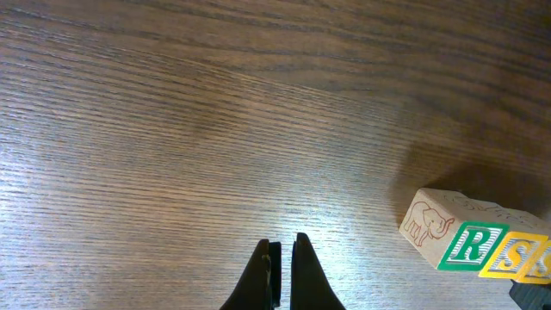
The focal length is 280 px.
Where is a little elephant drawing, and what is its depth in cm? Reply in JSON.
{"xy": [425, 224], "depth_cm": 14.3}
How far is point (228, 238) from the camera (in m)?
0.140
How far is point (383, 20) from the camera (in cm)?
11.2
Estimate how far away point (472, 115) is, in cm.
14.0
